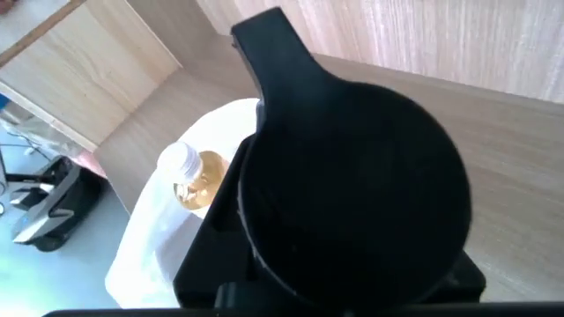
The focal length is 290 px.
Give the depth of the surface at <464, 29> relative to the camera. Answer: 33.2 centimetres
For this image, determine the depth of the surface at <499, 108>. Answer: 38.2 centimetres
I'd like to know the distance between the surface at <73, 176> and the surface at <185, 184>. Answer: 179.8 centimetres
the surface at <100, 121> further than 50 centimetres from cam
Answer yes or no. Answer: yes
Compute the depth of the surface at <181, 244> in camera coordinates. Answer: 45.9 centimetres
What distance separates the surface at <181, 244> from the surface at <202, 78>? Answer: 48.2 centimetres
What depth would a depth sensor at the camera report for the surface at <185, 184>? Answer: 30.2 centimetres
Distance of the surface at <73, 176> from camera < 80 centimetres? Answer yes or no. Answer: no
